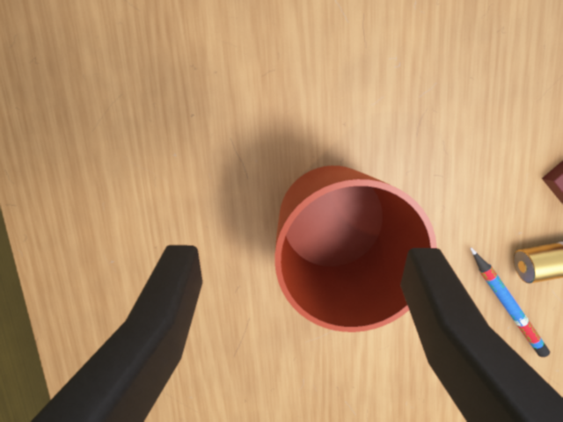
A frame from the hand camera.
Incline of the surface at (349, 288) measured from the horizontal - 87°
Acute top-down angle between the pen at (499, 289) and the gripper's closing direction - 51°
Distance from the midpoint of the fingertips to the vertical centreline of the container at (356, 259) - 2 inches
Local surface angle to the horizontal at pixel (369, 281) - 87°
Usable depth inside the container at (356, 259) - 3 inches
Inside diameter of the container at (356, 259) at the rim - 3 inches
